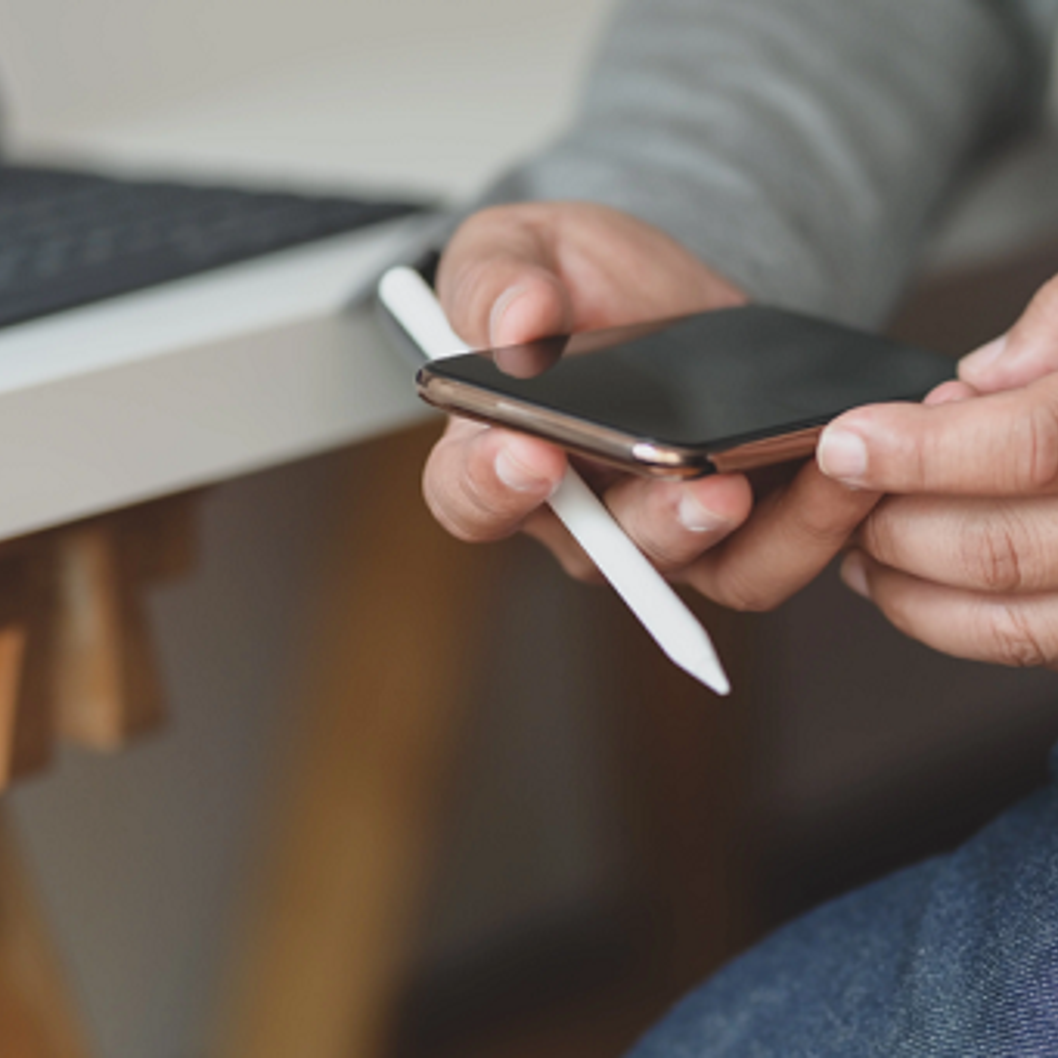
> Estimate the white stylus @ column 575, row 504's real width, not how big it looks in the image. Reply in plain English.
Somewhere near 0.4 inches.
> how long the black smartphone @ column 684, row 386 in real life
Reply in plain English.
5.5 inches, roughly.
